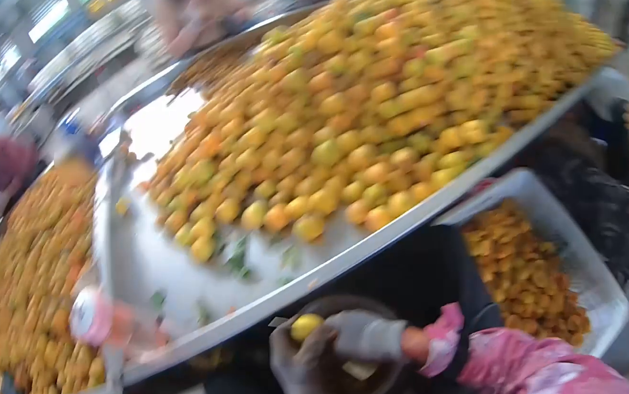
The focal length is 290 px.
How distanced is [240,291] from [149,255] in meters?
0.238

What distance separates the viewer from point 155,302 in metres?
0.481

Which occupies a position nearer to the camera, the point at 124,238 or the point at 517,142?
the point at 517,142

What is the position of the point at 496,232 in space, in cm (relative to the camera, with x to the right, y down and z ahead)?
(46.6, 9.3, 64.5)

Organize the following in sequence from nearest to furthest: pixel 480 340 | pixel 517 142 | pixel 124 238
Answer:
pixel 480 340 → pixel 517 142 → pixel 124 238

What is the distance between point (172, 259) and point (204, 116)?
0.347 meters

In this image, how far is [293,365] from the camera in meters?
0.326

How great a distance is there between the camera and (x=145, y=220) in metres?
0.583

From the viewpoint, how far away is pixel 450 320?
1.053 ft

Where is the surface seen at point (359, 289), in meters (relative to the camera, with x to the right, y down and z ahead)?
(0.116, 0.240, 0.729)

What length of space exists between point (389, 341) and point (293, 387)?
142 millimetres

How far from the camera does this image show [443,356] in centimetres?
27.1

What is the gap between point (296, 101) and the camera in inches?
23.22

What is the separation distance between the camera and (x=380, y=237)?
0.431 meters

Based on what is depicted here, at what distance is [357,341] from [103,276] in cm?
51.8

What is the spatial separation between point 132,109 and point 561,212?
149.5 cm

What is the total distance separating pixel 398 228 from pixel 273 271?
0.221 meters

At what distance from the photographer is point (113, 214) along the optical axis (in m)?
0.586

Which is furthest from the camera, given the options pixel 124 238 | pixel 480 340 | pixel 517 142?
pixel 124 238

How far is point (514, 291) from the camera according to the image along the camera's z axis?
565 mm

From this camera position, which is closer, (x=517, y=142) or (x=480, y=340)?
(x=480, y=340)

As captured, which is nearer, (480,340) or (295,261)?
(480,340)

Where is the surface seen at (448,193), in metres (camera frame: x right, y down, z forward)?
(0.213, -0.005, 0.433)
